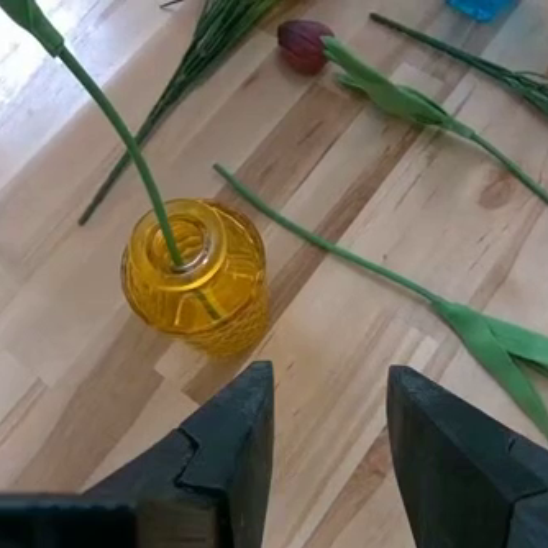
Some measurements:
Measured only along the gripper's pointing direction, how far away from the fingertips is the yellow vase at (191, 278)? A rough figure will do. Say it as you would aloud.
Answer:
One hundred thirty-four millimetres
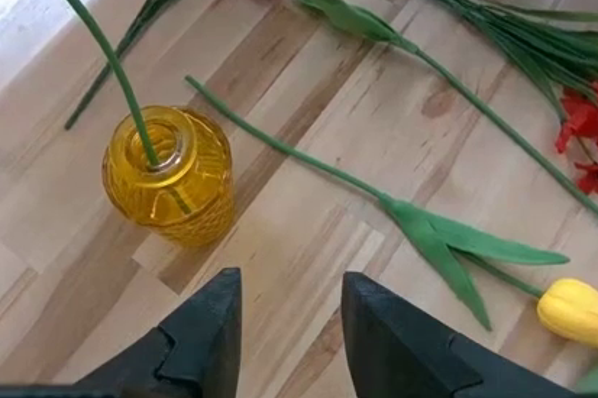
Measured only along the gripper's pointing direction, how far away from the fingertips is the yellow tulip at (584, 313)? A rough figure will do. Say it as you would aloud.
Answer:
One hundred twenty-seven millimetres
